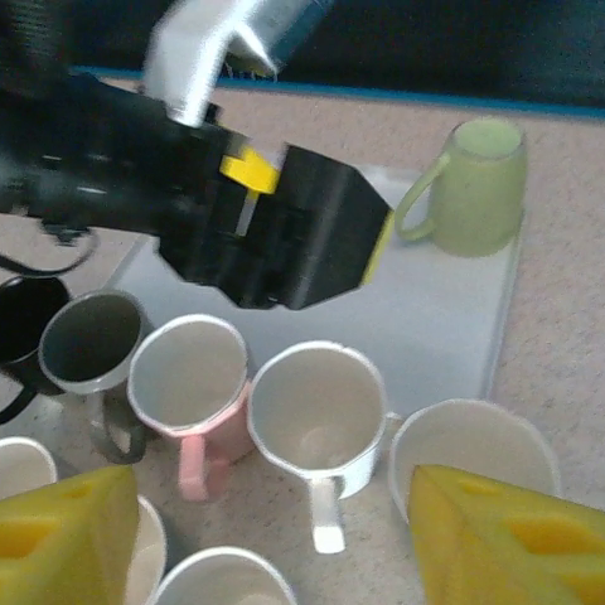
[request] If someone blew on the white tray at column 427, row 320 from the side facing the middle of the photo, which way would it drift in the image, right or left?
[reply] right
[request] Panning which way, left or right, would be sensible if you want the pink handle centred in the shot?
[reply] left
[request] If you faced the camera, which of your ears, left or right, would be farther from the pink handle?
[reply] left
